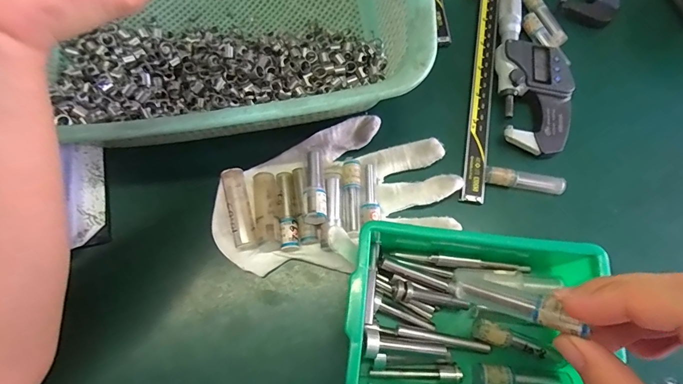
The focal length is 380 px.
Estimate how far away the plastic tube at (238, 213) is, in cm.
27.3
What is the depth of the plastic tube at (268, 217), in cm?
27.3
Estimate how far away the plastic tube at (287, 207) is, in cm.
27.7
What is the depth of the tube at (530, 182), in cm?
28.7
